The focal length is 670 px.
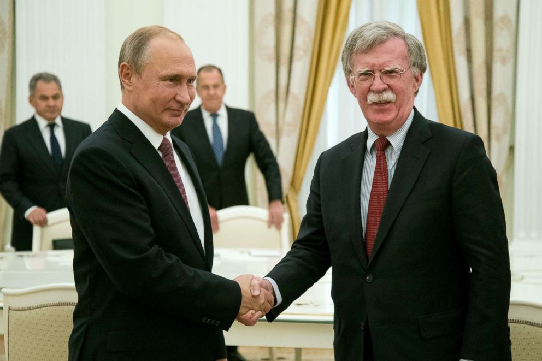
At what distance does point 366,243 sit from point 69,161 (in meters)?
3.39

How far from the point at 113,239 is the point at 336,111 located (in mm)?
4458

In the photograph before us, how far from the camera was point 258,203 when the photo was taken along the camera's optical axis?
5.89m

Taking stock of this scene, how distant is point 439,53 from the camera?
18.6ft

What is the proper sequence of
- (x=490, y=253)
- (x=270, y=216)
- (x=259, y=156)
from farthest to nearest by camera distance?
(x=259, y=156) → (x=270, y=216) → (x=490, y=253)

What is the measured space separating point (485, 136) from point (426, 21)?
3.60 ft

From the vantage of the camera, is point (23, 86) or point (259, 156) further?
point (23, 86)

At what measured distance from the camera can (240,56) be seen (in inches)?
228

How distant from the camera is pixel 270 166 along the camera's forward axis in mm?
4887

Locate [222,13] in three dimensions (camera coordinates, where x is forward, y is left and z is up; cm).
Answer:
(578, 42, 144)

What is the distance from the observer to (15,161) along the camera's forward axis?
4.59 meters

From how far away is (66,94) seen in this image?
19.1 ft

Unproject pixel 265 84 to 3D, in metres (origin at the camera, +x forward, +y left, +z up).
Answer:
(5.81, 0.05, 0.83)

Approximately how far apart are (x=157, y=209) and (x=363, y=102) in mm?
659

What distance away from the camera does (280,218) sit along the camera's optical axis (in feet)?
13.0

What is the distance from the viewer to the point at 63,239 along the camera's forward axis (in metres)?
3.92

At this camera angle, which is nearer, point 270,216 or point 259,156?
point 270,216

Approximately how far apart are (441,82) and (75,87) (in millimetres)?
3152

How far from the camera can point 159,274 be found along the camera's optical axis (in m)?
1.76

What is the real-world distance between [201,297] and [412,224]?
60 centimetres

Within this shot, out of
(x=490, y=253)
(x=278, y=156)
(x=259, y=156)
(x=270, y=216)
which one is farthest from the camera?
(x=278, y=156)

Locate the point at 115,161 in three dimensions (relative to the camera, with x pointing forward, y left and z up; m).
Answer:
(1.75, 0.41, 0.05)
